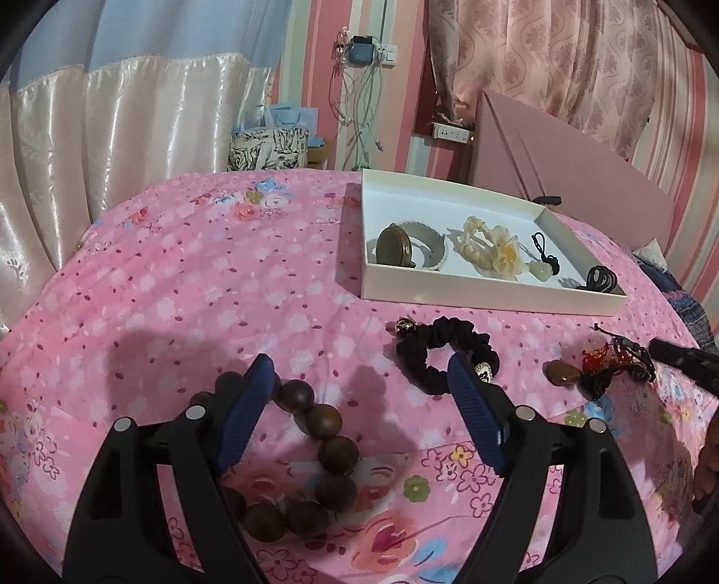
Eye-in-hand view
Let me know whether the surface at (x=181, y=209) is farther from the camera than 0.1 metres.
yes
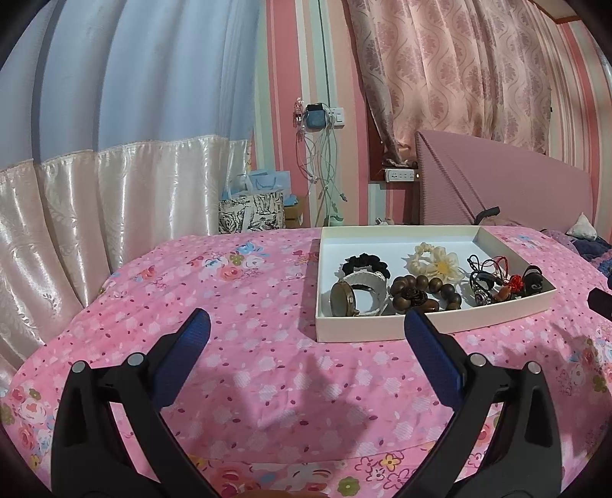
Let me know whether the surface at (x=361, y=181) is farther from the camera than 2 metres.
no
